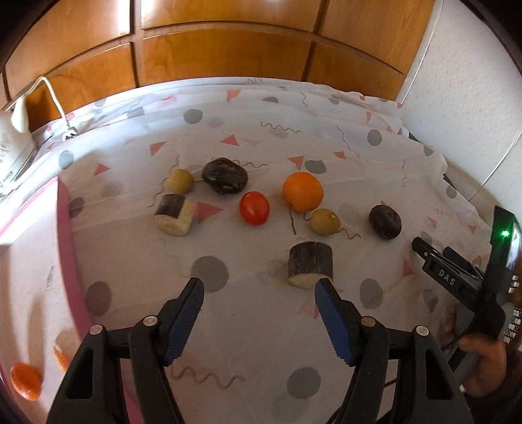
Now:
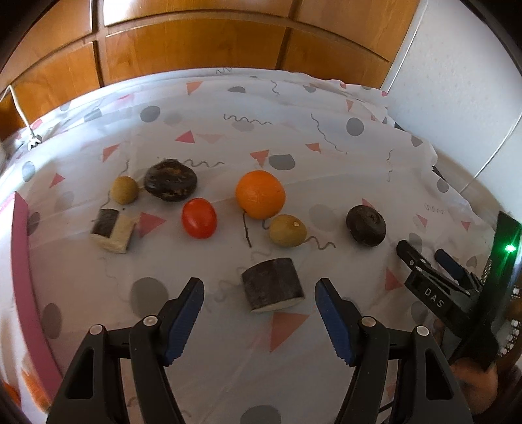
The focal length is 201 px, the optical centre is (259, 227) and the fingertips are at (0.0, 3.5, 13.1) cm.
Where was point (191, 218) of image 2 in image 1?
[249, 207]
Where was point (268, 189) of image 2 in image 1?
[311, 187]
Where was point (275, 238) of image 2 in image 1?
[315, 227]
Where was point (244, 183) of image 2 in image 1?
[292, 181]
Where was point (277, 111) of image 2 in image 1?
[307, 121]
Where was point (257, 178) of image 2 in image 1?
[303, 177]
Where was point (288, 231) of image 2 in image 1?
[327, 221]
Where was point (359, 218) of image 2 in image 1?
[379, 214]
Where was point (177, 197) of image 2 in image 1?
[233, 190]
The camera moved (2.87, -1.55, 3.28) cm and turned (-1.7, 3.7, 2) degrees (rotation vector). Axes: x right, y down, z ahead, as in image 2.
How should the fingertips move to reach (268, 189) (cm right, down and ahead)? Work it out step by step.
Match in image 1: (311, 187)
Lens distortion: too large to triangulate
Depth by eye ≈ 14.9 cm
Right of the camera = (x − centre x) × depth / focal length = (268 − 259) × 14.9 / 201 = 0.7 cm
Down from the camera = (y − centre y) × depth / focal length = (189 − 227) × 14.9 / 201 = -2.8 cm
From the fingertips = (right, down, depth) − fingertips = (0.7, -2.8, 14.9) − (0.0, 3.5, 13.1) = (0.7, -6.3, 1.8) cm
Between the fingers? no
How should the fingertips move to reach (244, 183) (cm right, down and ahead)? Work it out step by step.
Match in image 1: (292, 181)
Lens distortion: small
With the camera's turn undone = (292, 181) rotated by (1.7, -3.7, -2) degrees = (277, 174)
Parallax in x = 277 − 244 = 33 px
Pixels from centre = 277 − 259 = 18 px
Depth = (focal length × move right − pixels from centre × move ahead) / parallax = (201 × 2.87 − 18 × 3.28) / 33 = (576.87 − 59.04) / 33 = 517.83 / 33 = 15.7 cm
Right of the camera = (x − centre x) × depth / focal length = (244 − 259) × 15.7 / 201 = -1.2 cm
Down from the camera = (y − centre y) × depth / focal length = (183 − 227) × 15.7 / 201 = -3.4 cm
From the fingertips = (right, down, depth) − fingertips = (-1.2, -3.4, 15.7) − (0.0, 3.5, 13.1) = (-1.2, -6.9, 2.6) cm
Between the fingers? no
